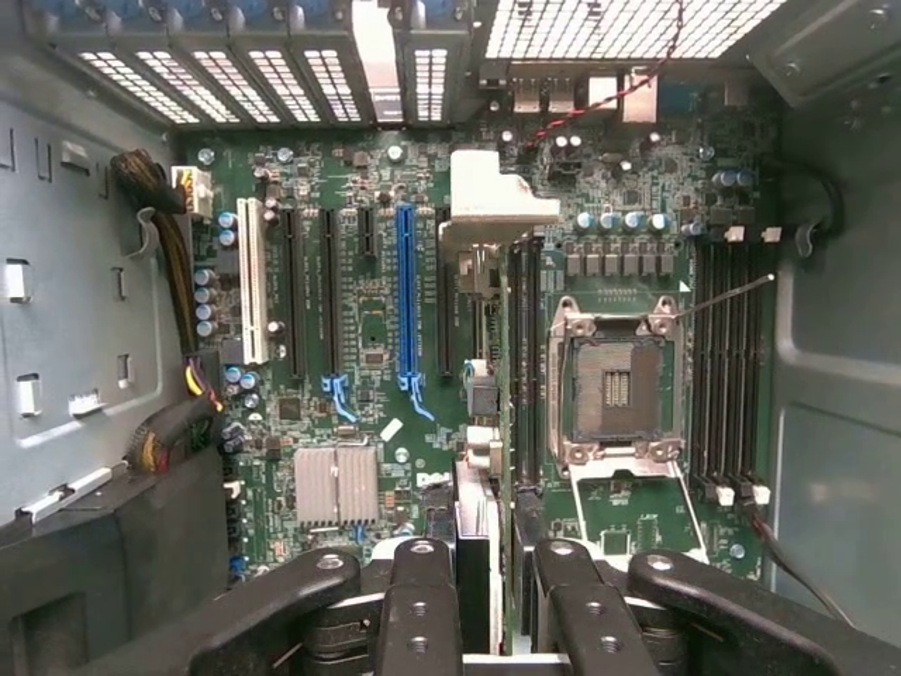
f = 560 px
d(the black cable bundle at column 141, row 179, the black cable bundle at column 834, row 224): 12.6 in
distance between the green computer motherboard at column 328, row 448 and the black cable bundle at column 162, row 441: 3.5 in
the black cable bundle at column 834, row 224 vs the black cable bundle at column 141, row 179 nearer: the black cable bundle at column 141, row 179
